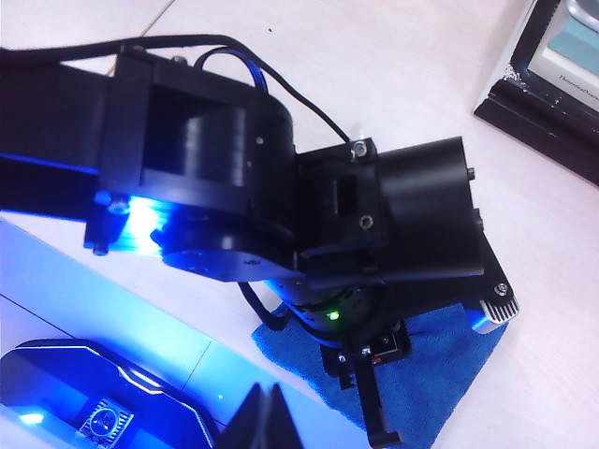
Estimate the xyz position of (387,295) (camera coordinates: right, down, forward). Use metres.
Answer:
(0.049, 0.043, 0.253)

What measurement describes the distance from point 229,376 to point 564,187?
2.767 feet

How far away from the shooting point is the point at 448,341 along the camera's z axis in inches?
13.52

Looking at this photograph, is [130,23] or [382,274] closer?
[382,274]

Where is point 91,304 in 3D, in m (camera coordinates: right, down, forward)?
(-0.512, 0.195, 1.027)

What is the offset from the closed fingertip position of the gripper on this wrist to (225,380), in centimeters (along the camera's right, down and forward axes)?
(-18.2, 33.9, 92.7)

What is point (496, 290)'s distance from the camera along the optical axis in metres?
0.256

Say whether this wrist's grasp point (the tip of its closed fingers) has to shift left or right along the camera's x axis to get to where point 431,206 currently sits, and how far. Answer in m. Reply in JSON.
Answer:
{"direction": "right", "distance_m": 0.059}

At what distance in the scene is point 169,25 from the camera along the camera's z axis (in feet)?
1.398

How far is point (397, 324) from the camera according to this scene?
0.267m

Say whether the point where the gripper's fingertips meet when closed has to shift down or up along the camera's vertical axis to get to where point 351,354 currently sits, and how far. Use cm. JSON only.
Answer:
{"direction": "down", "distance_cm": 4.4}

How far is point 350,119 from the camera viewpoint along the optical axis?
424 millimetres

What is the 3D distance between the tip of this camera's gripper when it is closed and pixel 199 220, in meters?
0.055

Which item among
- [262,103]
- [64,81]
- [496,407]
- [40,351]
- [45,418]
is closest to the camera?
[64,81]

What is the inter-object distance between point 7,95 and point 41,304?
1078 millimetres

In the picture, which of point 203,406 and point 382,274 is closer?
point 382,274

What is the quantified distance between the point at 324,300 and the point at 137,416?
2.747 feet

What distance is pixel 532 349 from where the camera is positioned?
381mm

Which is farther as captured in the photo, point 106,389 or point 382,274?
point 106,389

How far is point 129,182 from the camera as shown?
11.3 centimetres

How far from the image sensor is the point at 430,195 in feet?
0.546

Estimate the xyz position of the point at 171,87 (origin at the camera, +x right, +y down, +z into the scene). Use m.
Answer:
(-0.040, -0.041, 0.129)

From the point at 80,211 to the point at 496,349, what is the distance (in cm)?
36.1

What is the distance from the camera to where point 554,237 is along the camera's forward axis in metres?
0.417

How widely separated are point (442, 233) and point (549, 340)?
292 millimetres

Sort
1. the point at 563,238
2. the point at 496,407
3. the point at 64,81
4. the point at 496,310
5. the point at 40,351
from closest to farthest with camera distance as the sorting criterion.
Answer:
the point at 64,81 < the point at 496,310 < the point at 496,407 < the point at 563,238 < the point at 40,351

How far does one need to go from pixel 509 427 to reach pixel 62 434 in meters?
0.797
